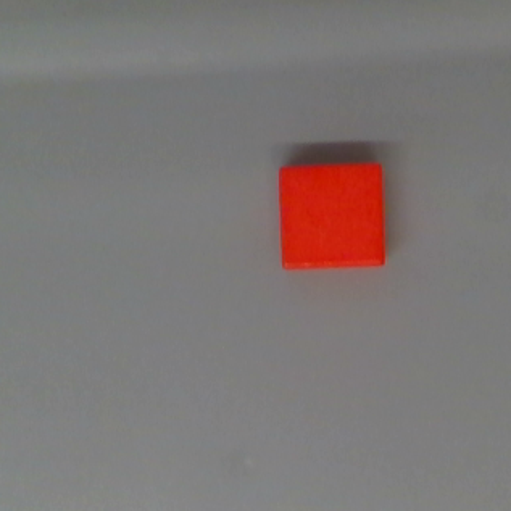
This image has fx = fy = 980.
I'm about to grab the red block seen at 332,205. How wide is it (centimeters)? ~4.4 centimeters
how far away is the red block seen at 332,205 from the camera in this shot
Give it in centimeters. ~42.3 centimeters
